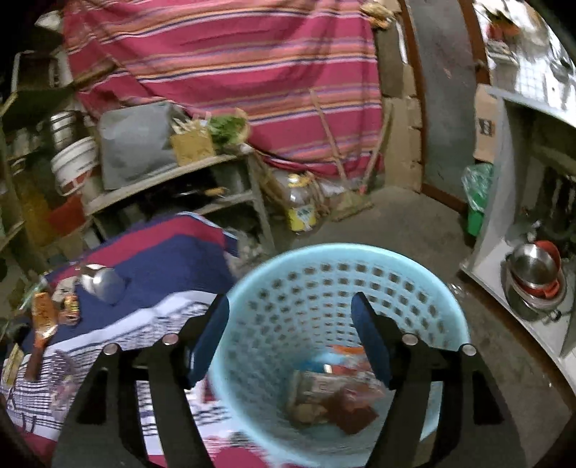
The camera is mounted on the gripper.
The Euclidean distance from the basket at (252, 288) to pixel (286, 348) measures 135 mm.
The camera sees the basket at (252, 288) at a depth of 245 mm.
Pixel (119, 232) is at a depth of 825 mm.
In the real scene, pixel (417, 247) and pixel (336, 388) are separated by 915 mm, point to point.
